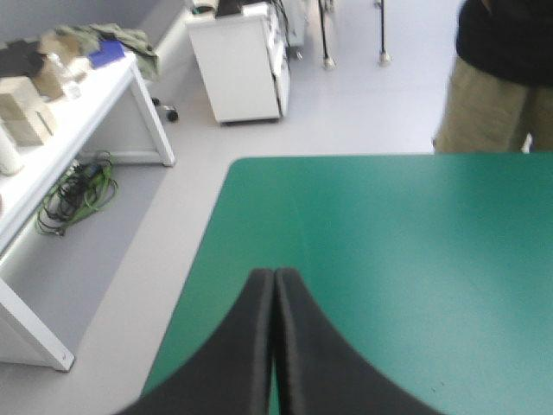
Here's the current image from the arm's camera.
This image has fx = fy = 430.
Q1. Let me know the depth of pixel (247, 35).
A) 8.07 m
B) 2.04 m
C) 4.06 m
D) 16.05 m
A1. B

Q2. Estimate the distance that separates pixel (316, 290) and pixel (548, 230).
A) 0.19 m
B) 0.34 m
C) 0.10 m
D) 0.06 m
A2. B

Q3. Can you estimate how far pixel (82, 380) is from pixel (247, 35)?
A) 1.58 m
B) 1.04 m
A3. A

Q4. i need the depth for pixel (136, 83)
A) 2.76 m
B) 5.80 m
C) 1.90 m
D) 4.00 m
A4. C

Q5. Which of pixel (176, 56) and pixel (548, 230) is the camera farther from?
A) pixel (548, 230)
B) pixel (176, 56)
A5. B

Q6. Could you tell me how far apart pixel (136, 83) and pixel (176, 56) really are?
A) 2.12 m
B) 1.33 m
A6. B

